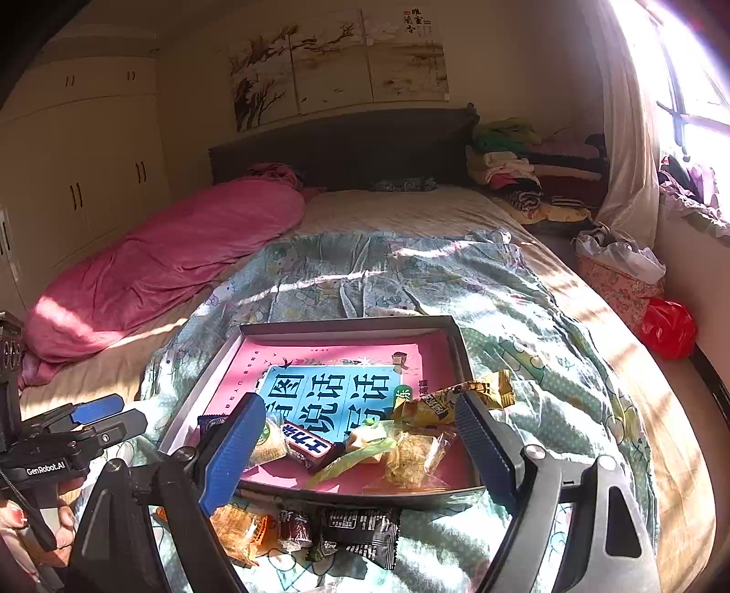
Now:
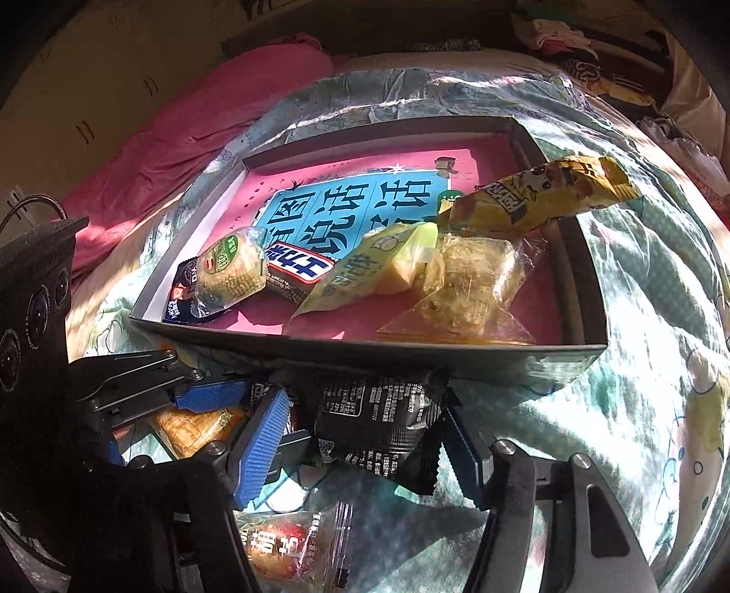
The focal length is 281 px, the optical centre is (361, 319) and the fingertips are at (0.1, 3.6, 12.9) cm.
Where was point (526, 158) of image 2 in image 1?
[458, 354]
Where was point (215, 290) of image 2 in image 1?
[254, 456]
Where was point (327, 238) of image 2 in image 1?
[319, 420]
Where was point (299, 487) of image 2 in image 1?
[314, 575]
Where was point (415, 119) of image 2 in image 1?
[377, 318]
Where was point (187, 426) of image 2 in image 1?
[233, 530]
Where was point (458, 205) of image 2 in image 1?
[407, 408]
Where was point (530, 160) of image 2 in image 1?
[460, 358]
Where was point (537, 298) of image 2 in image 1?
[453, 459]
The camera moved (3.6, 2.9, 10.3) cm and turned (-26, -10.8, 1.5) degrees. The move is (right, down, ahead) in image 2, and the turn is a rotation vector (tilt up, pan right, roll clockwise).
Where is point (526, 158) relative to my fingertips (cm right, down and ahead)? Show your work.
Same point in image 1: (458, 354)
Lens distortion: too large to triangulate
Depth: about 16.2 cm
Right of the camera: about 12.7 cm
Down from the camera: about -12.4 cm
From the fingertips = (right, down, depth) - fingertips = (12.7, -12.4, 16.2) - (0.1, 3.6, 12.9) = (12.6, -16.0, 3.3) cm
Between the fingers? no
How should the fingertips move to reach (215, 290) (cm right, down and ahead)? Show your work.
Same point in image 1: (254, 456)
Lens distortion: large, but it has little effect on this depth
With the camera's turn undone = (254, 456) rotated by (26, 10.8, -1.5) degrees = (321, 317)
Parallax in x = 321 - 215 = 106 px
Pixels from centre = 321 - 361 = -40 px
Depth = (focal length * move right - pixels from centre * move ahead) / parallax = (281 * 3.6 - (-40) * 10.3) / 106 = (1011.6 - (-412)) / 106 = 1423.6 / 106 = 13.4 cm
Right of the camera: about -7.8 cm
Down from the camera: about -1.5 cm
From the fingertips = (right, down, depth) - fingertips = (-7.8, -1.5, 13.4) - (0.1, 3.6, 12.9) = (-7.9, -5.1, 0.5) cm
Between the fingers? no
